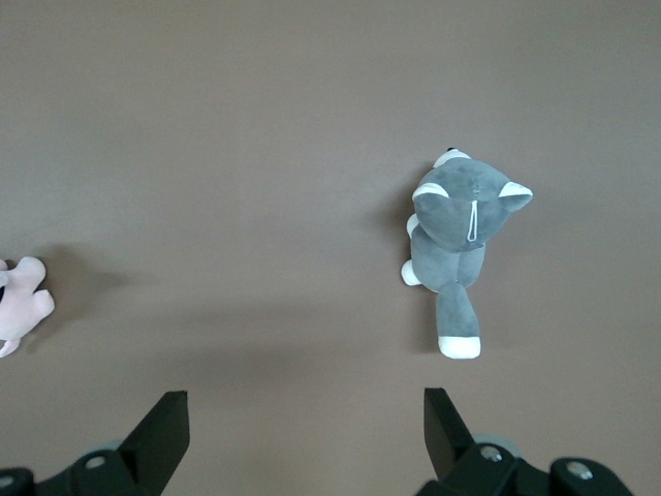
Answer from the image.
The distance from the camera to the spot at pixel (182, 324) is sixty-two centimetres.
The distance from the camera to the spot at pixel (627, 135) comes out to sixty-one centimetres.
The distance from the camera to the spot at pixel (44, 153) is sixty-one centimetres.
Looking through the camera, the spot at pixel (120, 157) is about sixty-one centimetres away.
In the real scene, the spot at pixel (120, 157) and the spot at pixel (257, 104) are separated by twenty-three centimetres, point to point.
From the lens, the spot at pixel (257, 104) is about sixty-one centimetres away.
